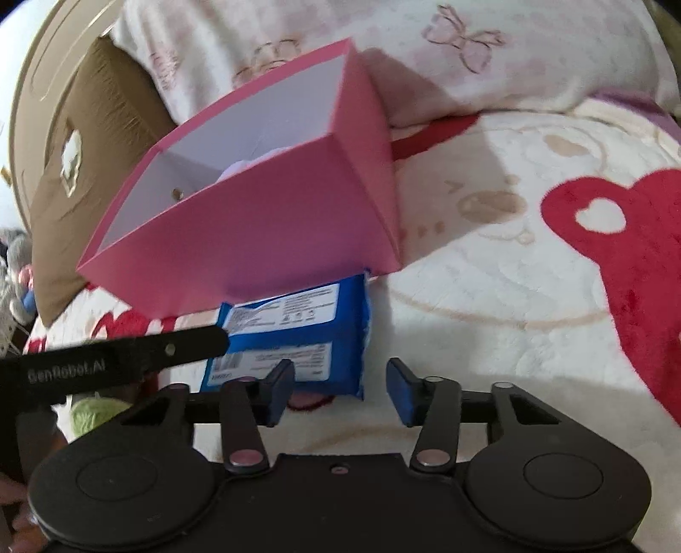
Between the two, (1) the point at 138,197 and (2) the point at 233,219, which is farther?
(1) the point at 138,197

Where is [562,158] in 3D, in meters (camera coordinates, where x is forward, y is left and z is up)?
(0.183, -0.172, 0.105)

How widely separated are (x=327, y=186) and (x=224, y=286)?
0.129 m

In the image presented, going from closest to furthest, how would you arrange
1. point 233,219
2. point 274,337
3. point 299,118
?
point 233,219, point 274,337, point 299,118

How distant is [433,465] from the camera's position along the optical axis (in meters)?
0.054

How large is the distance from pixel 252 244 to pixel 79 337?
475 mm

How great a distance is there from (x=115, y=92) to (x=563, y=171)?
579 millimetres

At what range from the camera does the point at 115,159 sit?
14.67 inches

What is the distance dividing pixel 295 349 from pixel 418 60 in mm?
274

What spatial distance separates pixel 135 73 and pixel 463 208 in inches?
20.79

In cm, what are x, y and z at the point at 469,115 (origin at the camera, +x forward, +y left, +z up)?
(25.6, -12.7, 17.5)

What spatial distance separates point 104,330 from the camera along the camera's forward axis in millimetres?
367

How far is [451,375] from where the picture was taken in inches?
5.88

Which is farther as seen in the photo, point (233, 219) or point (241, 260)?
point (241, 260)

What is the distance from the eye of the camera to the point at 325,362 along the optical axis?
16.9 centimetres

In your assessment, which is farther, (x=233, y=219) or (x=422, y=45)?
(x=422, y=45)

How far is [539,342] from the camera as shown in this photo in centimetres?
13.5

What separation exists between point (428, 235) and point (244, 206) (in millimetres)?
120

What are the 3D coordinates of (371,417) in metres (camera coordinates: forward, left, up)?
(0.157, -0.017, -0.065)

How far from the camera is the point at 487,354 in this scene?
146 mm

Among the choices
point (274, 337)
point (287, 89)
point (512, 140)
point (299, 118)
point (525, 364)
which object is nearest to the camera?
point (525, 364)

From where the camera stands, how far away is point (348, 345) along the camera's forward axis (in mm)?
171

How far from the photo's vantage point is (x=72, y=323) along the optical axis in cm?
46.7
